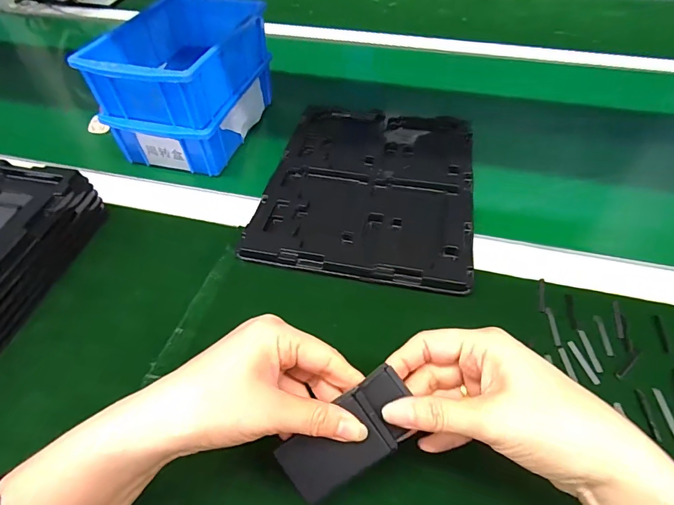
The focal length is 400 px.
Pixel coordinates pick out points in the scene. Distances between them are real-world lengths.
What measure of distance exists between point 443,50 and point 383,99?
129mm

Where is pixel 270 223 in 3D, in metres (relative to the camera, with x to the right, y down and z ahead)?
(-0.065, -0.028, 0.398)

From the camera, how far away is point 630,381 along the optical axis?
302 mm

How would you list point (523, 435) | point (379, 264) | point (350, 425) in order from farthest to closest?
point (379, 264) → point (350, 425) → point (523, 435)

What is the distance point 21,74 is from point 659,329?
46.91 inches

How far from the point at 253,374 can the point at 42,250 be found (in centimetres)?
26.3

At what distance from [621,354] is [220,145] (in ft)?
1.397

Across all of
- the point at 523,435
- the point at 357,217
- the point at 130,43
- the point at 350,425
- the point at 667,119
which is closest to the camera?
the point at 523,435

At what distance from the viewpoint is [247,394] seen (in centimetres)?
20.7

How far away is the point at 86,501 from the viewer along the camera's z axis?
0.645ft

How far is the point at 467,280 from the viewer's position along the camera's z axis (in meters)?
0.352

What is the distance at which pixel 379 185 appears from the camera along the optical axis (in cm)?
44.0

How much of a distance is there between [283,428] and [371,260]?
7.35 inches

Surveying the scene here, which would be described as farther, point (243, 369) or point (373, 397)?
point (373, 397)

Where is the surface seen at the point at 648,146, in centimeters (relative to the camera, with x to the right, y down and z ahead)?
(39.9, -13.7, 51.8)

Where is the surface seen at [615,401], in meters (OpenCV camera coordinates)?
(0.200, 0.107, 0.291)

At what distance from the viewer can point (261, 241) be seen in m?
0.380

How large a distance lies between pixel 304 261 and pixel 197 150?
0.182m

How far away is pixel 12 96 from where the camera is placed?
0.896 m

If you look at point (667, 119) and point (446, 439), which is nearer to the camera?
point (446, 439)

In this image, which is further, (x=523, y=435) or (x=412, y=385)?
(x=412, y=385)

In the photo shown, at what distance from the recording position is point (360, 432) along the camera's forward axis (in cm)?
23.0

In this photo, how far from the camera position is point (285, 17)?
779mm
